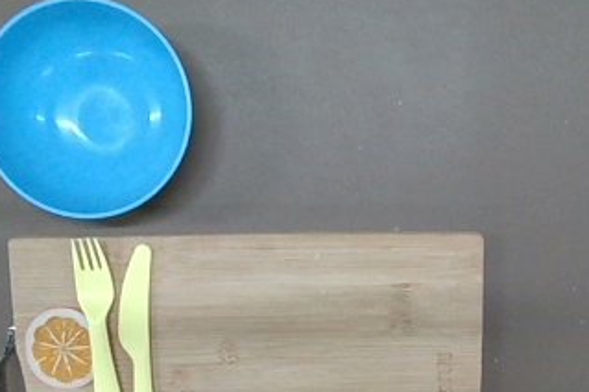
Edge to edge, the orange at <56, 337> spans 0.044 metres.
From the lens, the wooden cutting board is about 0.505 metres away.
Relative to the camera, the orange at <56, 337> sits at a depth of 0.496 metres.
